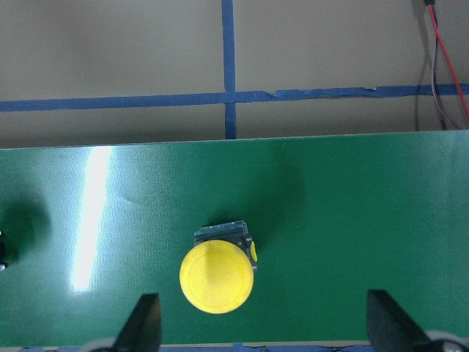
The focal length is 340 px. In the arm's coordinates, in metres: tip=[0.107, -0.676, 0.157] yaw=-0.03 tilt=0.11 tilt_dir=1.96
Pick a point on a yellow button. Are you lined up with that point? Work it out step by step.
Yellow button: at (215, 274)
Spot straight below the gripper: (259, 258)
Offset right in the image ≈ -0.026 m
Offset up in the image ≈ 0.002 m
Image right, in the arm's axes = (cos(yaw), sin(yaw)) = (cos(-0.03), sin(-0.03)) = (1.000, -0.030)
Image up, in the arm's axes = (-sin(yaw), cos(yaw)) = (0.030, 1.000)
Move = offset right · image right + offset up · image up = -0.026 · (1.000, -0.030) + 0.002 · (0.030, 1.000) = (-0.026, 0.003) m
Target = tip + move = (0.107, -0.676) + (-0.026, 0.003) = (0.081, -0.673) m
Length of the move = √((-0.026)² + 0.003²) = 0.026 m
Lined up (within 0.02 m)? 0.026 ≥ 0.02, so no
